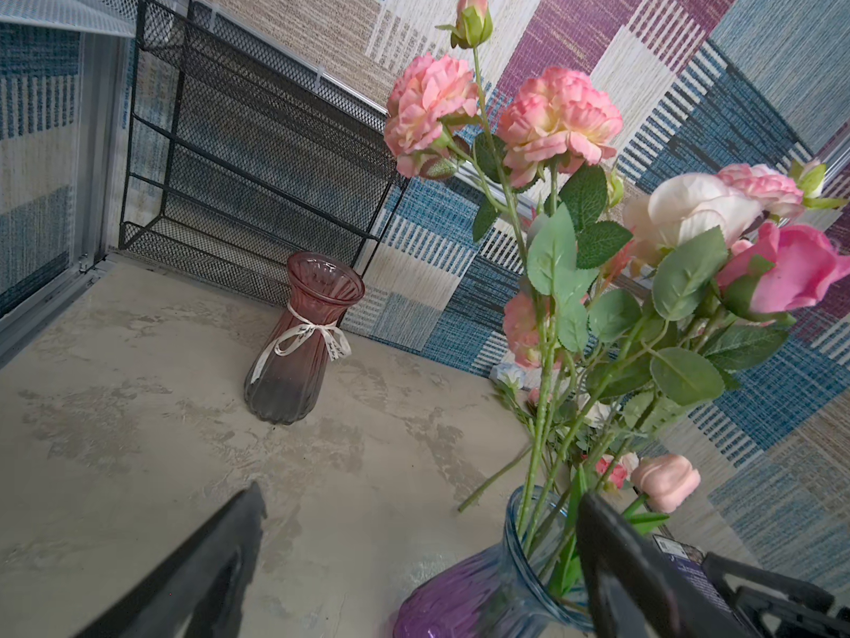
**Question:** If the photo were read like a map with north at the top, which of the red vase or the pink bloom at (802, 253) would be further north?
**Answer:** the pink bloom

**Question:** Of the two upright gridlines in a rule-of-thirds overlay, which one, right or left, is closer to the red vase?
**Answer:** left

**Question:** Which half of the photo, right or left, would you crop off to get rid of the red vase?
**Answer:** left

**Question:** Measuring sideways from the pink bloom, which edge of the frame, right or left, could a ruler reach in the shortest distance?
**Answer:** right

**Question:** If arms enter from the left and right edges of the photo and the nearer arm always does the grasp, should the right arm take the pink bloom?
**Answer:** yes

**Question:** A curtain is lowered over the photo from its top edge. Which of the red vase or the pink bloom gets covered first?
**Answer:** the pink bloom

